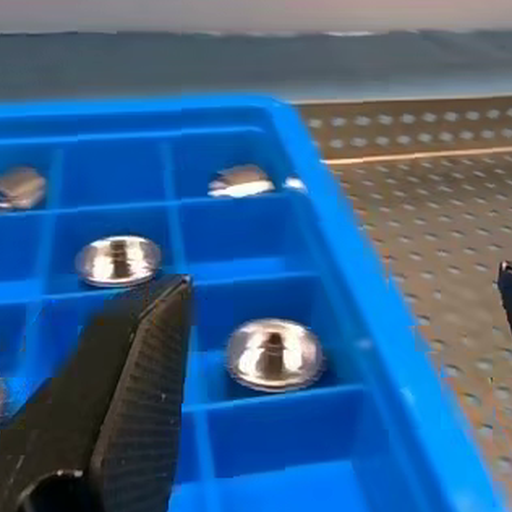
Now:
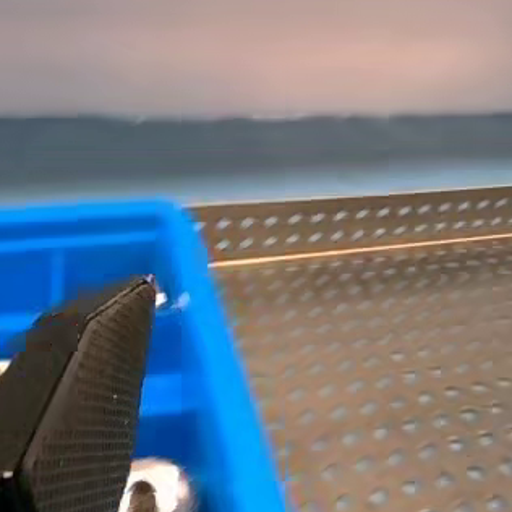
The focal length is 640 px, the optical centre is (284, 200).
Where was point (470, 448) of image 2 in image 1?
out of view
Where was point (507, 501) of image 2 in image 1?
out of view
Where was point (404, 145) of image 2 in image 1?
[482, 58]
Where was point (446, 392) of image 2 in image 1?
out of view
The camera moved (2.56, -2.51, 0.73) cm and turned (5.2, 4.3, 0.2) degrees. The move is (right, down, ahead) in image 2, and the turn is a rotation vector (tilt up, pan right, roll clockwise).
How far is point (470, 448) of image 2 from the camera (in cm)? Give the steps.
Match in image 1: out of view, so can't triangulate
Depth: about 28.3 cm
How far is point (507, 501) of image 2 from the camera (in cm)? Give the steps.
Match in image 1: out of view, so can't triangulate
Depth: about 26.0 cm
